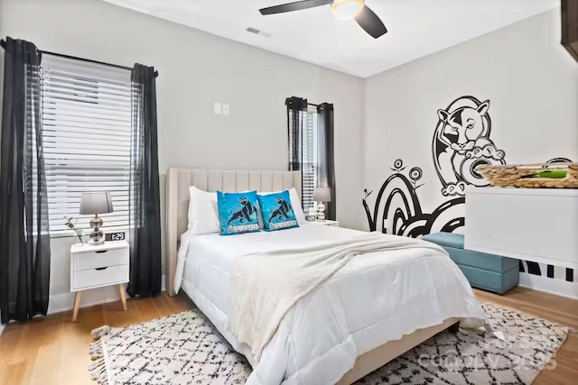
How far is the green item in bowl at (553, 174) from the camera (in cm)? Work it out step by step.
Edge pixels: (536, 173), (567, 173)
Physical size ≈ 10.6 cm
Size in the image = 567 - 536 = 31 px
Focal length ≈ 300 px
Distance = focal length · physical size / size in the image = 300 · 10.6 / 31 = 102.6 cm
